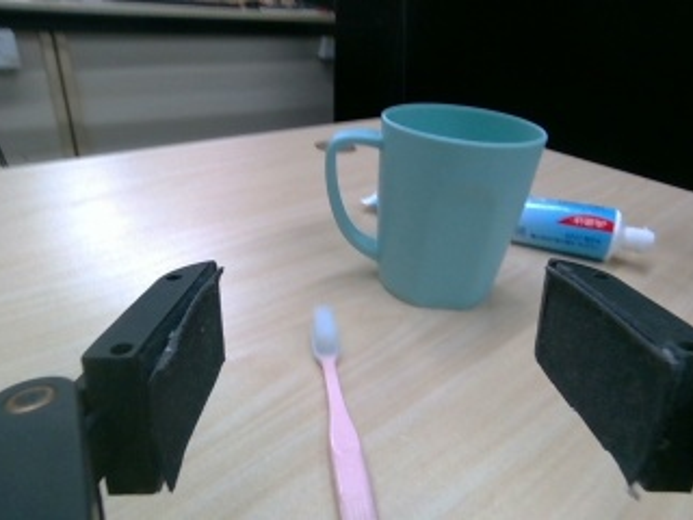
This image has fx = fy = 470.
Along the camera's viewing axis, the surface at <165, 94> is 142.9 centimeters out.
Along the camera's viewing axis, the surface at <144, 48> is 132.9 centimeters out.
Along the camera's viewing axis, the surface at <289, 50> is 165.4 centimeters out.
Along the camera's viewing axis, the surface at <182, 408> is 7.8 centimeters out.
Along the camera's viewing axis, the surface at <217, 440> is 18.4 centimeters out.
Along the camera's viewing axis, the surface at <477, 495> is 17.3 centimeters out.
